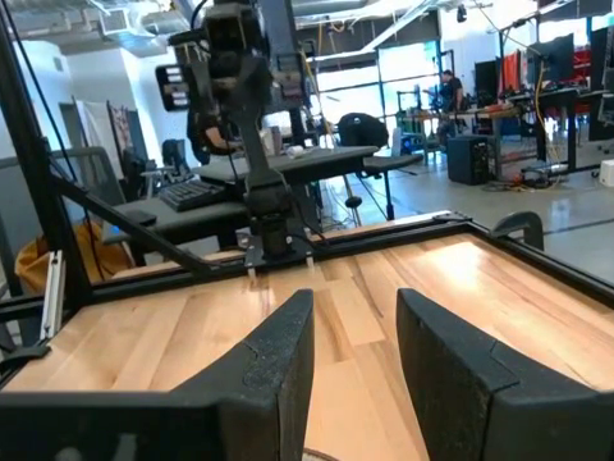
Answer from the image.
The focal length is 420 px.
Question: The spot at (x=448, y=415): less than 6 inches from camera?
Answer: Yes.

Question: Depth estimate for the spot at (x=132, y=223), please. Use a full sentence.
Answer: The estimated depth of the spot at (x=132, y=223) from the camera is 28.4 inches.

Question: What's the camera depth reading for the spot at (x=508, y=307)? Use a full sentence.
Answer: Seen from the camera, the spot at (x=508, y=307) lies at a depth of 19.3 inches.

